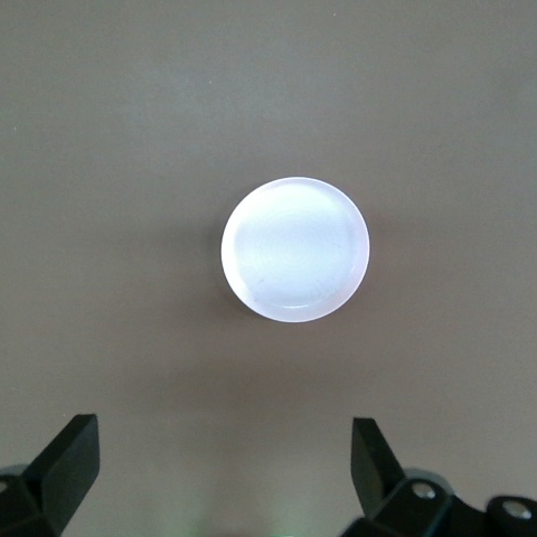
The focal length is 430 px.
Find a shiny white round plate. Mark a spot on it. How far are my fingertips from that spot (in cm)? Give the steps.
Where the fingertips would meet: at (229, 428), depth ~ 16.4 cm
Shiny white round plate: at (295, 239), depth ~ 55.3 cm
Forward = object depth - fingertip depth = 55.3 - 16.4 = 38.9 cm
Right of the fingertips ~ 5.9 cm
Down from the fingertips ~ -9.9 cm
Total distance = sqrt(forward**2 + right**2 + down**2) = sqrt(38.9**2 + 5.9**2 + (-9.9)**2) = 40.6 cm
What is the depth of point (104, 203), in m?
0.54
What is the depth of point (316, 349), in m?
0.59
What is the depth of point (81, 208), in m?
0.54
